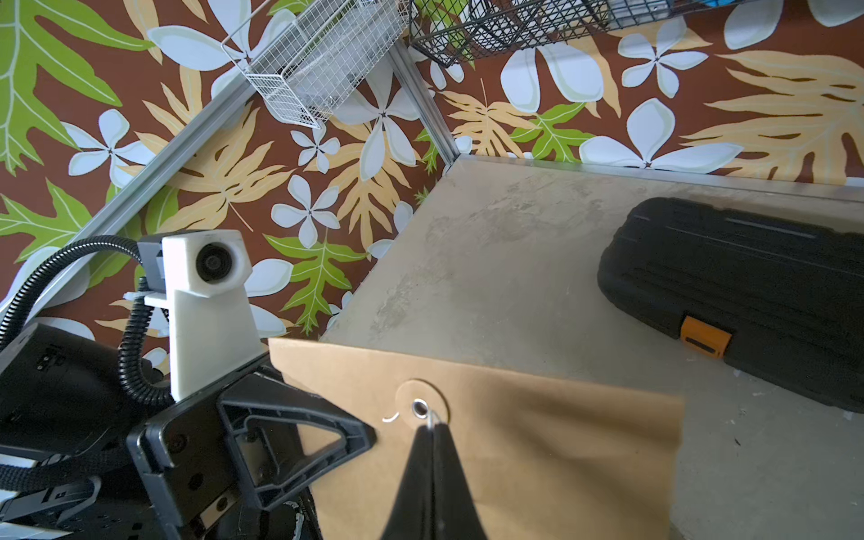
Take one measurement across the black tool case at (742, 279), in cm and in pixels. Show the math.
Actual size: about 15.3 cm
Opposite edges: (726, 363), (756, 214)
Size in the image = sqrt((756 - 726)^2 + (363 - 214)^2) = 152 px
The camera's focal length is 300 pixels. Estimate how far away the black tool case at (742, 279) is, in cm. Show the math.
Depth = focal length * actual size / size in the image = 300 * 15.3 / 152 = 30.2 cm
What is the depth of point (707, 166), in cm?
46.1
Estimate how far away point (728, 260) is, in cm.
31.8
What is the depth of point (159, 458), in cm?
13.6
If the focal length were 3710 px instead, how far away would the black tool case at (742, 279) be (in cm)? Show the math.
Depth = focal length * actual size / size in the image = 3710 * 15.3 / 152 = 373.4 cm
